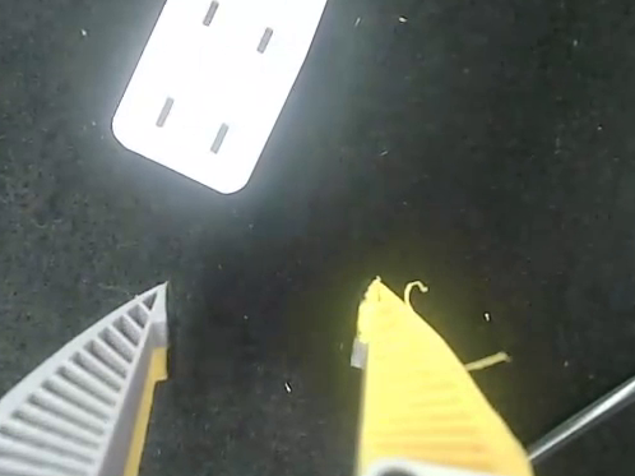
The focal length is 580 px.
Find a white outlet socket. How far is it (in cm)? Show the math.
Location: (222, 77)
Edges: (161, 13), (296, 77)
Span in pixels = √((296 − 161)² + (77 − 13)²) = 149 px
True span ≈ 2.9 cm
Depth = focal length × true span ÷ span in pixels = 580 × 2.9 ÷ 149 = 11.3 cm
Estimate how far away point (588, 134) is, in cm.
13.8
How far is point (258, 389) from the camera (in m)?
0.141
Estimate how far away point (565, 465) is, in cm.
14.7
